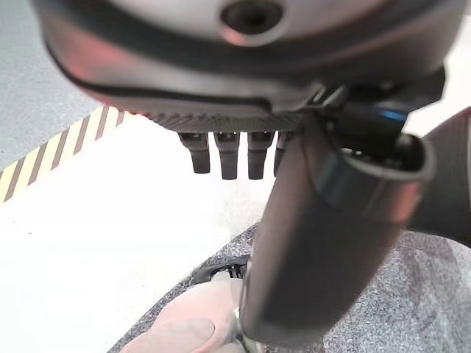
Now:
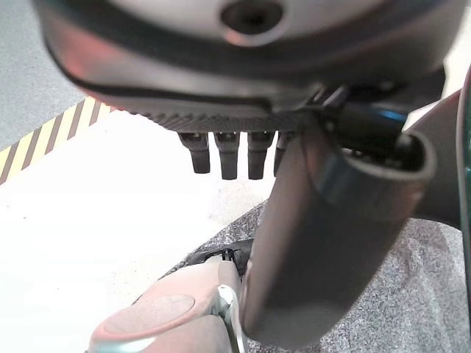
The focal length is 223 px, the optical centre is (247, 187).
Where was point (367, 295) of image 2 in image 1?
[375, 308]
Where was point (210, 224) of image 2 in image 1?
[215, 238]
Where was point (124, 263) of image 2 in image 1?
[131, 278]
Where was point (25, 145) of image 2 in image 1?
[31, 161]
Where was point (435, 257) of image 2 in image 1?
[442, 269]
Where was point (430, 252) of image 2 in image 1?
[437, 264]
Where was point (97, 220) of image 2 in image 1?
[103, 236]
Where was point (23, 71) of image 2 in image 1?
[30, 87]
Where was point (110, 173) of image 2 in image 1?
[116, 188]
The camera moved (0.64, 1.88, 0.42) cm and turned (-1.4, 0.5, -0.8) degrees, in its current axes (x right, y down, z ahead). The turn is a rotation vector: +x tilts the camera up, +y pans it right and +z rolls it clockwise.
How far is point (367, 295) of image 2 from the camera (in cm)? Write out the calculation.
Match in image 1: (375, 308)
Lens distortion: small
With the camera's turn undone = (375, 308) rotated by (1.4, -0.5, 0.8) degrees = (369, 302)
Parallax in y = 302 - 295 = 7 px, too small to triangulate
Depth ≈ 47.5 cm
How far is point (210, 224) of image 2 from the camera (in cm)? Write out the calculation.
Match in image 1: (215, 238)
Lens distortion: small
With the camera's turn undone = (215, 238) rotated by (1.4, -0.5, 0.8) degrees = (213, 232)
Parallax in y = 232 - 224 = 8 px, too small to triangulate
Depth ≈ 52.2 cm
